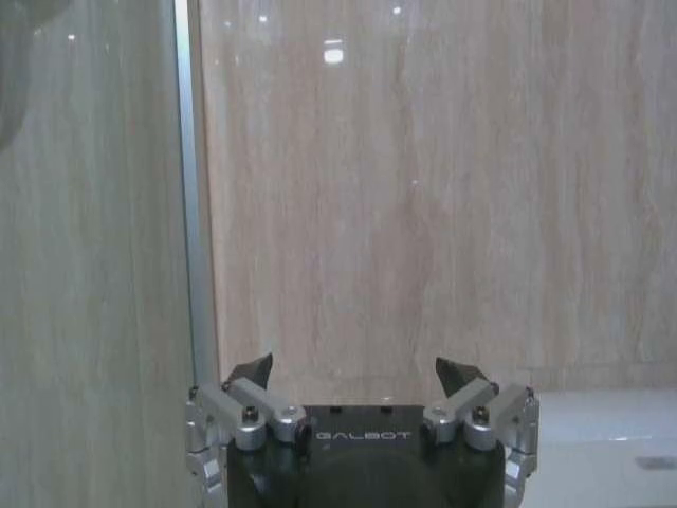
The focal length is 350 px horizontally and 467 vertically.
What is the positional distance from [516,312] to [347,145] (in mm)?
367

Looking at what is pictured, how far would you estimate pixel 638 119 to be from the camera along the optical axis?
0.572 meters

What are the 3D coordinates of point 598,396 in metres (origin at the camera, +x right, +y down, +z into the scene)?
(0.357, 0.140, 0.475)

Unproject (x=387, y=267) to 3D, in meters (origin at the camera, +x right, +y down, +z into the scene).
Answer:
(0.081, 0.008, 0.601)

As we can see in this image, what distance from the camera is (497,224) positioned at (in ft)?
1.952

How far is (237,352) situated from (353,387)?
8.22 inches

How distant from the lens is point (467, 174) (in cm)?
59.1

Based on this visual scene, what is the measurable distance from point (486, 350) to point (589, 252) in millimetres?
217

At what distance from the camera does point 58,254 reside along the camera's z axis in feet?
2.023

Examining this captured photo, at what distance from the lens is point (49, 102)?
60.4 centimetres

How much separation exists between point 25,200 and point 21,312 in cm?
15.0

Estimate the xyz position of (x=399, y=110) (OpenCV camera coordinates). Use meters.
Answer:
(0.100, -0.192, 0.589)

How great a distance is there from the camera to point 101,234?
2.007 feet

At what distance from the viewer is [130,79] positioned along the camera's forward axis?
0.595 metres

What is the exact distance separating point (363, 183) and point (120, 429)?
1.762ft

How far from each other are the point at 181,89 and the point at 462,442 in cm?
59.7

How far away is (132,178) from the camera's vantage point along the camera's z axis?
0.603 m

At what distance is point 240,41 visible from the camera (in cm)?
59.9
